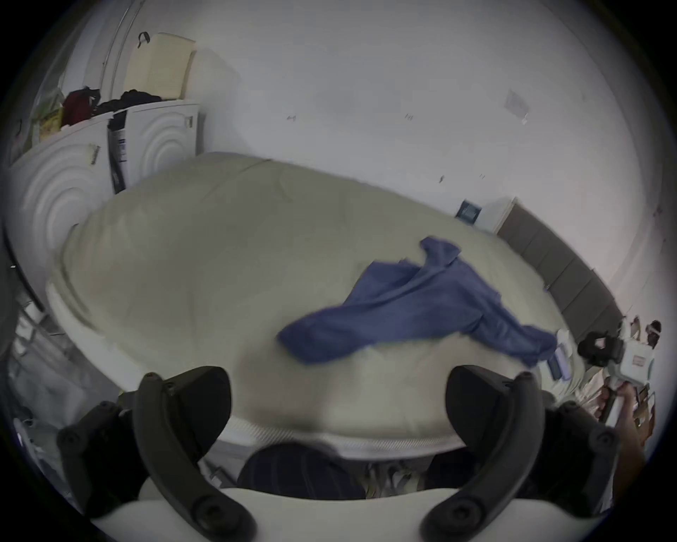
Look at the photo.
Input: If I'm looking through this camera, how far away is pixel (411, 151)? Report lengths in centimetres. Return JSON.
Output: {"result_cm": 101.0}
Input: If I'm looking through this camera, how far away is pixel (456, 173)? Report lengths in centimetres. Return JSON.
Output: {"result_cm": 104.8}
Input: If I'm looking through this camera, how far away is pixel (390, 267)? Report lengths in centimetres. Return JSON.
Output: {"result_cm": 43.4}
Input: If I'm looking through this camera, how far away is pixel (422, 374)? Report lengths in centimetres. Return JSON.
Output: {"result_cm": 28.2}
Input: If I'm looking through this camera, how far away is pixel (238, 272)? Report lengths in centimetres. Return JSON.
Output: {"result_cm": 34.3}
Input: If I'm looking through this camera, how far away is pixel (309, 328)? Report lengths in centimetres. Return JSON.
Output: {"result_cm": 29.7}
